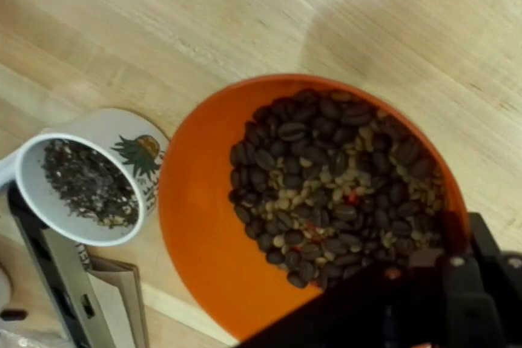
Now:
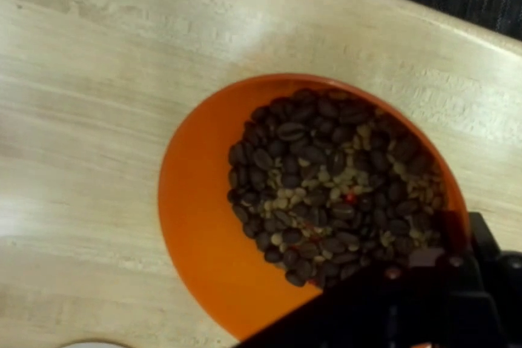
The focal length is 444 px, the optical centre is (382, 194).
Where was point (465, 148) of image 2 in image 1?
[516, 34]
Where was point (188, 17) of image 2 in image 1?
out of view
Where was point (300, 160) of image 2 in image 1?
moved
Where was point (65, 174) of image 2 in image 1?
out of view
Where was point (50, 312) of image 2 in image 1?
[107, 71]
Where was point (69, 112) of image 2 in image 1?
out of view
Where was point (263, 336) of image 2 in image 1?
on the gripper
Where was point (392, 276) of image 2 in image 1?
on the gripper
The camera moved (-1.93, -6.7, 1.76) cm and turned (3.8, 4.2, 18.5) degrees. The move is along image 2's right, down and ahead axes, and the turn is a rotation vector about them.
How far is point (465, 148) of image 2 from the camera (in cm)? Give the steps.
Match in image 1: (516, 34)
Lens distortion: small
Corrected for the turn = (516, 34) rotated by (-3.8, -4.2, -18.5) degrees = (429, 41)
Disparity in y = 41 − 148 = -107 px
Pixels from centre = 41 − 194 = -153 px
Depth = (focal length × move down − pixels from centre × move ahead) ÷ disparity = (444 × (-6.7) − (-153) × 1.76) ÷ (-107) = (-2974.8 − (-269.28)) ÷ (-107) = -2705.52 ÷ (-107) = 25.3 cm
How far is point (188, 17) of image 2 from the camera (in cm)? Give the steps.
Match in image 1: out of view, so can't triangulate
Depth ≈ 20.5 cm
